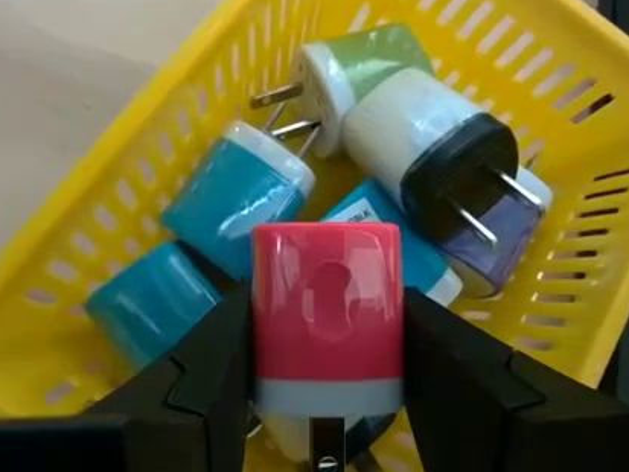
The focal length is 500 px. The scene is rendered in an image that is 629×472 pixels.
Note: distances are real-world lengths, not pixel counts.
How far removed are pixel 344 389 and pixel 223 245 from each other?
4.8 centimetres

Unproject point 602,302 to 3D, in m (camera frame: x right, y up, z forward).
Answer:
(0.066, -0.015, 0.117)

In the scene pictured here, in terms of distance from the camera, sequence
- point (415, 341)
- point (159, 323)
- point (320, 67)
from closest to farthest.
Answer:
point (415, 341), point (159, 323), point (320, 67)

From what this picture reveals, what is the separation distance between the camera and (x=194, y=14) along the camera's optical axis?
163 mm

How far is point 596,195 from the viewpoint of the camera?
14.2 cm

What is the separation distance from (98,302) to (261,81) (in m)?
0.074

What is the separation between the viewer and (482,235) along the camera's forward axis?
0.120 meters

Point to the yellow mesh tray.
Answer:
(533,69)

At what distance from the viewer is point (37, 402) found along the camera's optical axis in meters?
0.093

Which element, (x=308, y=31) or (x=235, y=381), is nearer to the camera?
(x=235, y=381)

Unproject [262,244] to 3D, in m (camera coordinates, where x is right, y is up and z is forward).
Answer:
(-0.010, -0.002, 0.092)

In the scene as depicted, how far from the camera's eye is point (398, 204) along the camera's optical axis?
0.124 metres

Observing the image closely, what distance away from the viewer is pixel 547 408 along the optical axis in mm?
60

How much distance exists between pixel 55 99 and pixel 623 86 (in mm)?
162

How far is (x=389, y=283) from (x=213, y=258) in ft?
0.153

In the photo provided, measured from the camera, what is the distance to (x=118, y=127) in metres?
0.094

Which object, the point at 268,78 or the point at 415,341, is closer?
the point at 415,341

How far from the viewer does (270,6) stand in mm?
118
